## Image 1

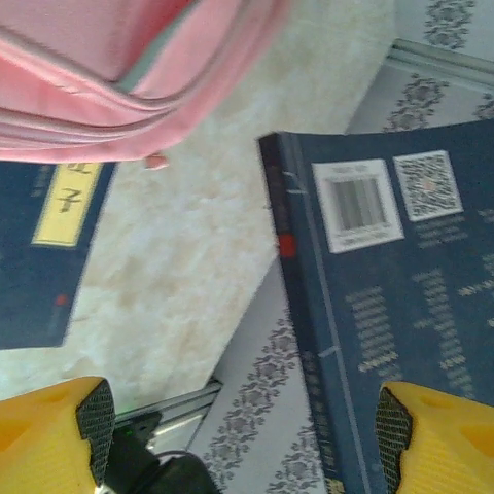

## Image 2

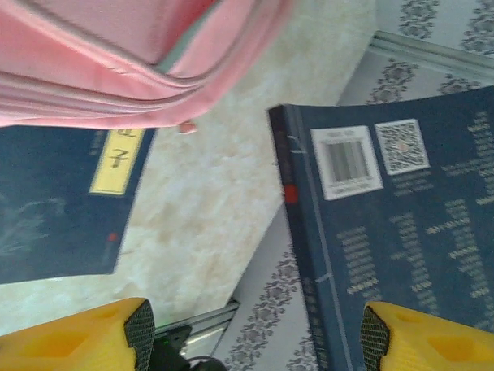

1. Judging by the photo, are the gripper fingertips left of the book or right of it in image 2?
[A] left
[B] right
[B] right
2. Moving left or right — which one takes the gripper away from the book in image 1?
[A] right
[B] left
[A] right
